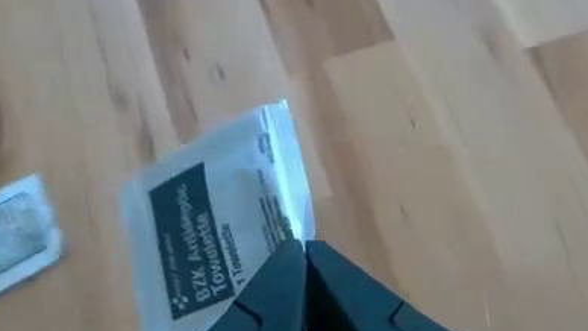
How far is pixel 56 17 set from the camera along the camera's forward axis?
7.00 inches

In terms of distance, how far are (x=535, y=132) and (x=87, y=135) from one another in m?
0.152

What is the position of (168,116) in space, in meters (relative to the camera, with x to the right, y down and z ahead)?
(-0.043, -0.017, 0.166)

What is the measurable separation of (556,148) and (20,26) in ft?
0.639

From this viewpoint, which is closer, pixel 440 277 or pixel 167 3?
pixel 440 277

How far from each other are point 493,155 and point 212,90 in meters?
0.097

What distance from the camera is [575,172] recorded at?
16.6cm

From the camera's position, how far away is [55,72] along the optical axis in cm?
17.0

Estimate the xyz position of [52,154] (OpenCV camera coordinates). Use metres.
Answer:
(-0.081, -0.004, 0.159)

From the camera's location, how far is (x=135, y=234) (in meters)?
0.150

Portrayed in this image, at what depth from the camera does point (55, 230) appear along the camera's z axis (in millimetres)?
151

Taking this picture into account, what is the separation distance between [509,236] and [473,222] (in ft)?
0.039

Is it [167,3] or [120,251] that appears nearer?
[120,251]

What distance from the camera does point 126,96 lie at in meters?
0.168

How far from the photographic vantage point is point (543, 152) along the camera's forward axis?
16.8 centimetres

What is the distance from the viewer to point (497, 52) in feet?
0.593

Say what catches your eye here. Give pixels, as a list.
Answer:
- packet [217, 223]
